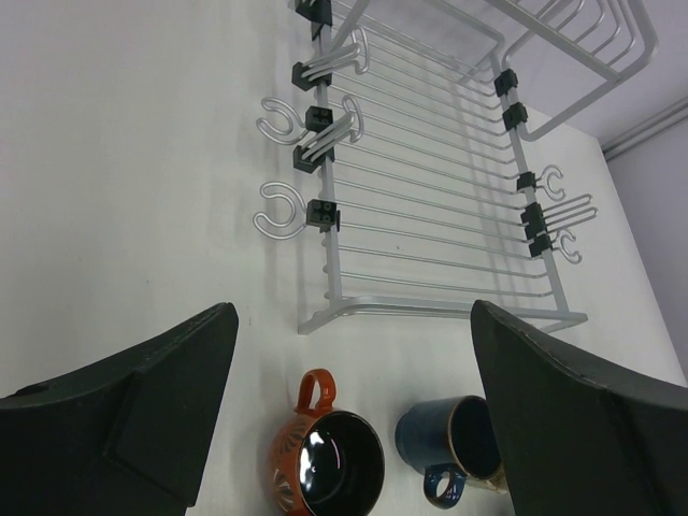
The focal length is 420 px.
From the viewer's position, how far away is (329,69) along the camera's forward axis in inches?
15.47

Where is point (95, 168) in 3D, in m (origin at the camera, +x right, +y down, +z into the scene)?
(-0.204, -0.073, 0.334)

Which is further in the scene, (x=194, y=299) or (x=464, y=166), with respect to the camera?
(x=464, y=166)

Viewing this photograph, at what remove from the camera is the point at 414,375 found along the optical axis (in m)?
0.42

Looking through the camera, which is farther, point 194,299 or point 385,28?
point 385,28

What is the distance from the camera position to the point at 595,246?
70.4cm

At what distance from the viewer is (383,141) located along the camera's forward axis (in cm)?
52.4

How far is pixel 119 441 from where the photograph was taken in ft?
0.25

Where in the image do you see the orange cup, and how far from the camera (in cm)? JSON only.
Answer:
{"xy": [328, 462], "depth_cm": 33.0}

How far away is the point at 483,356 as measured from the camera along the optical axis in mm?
135

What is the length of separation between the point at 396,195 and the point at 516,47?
30.9cm

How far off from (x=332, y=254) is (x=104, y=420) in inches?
10.56

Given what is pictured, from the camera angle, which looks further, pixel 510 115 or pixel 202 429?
pixel 510 115

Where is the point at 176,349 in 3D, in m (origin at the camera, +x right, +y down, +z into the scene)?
(-0.042, 0.022, 0.101)

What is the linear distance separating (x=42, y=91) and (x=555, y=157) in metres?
0.74

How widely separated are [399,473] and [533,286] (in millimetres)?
328

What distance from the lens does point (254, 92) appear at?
1.462ft

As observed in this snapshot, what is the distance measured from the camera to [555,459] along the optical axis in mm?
87
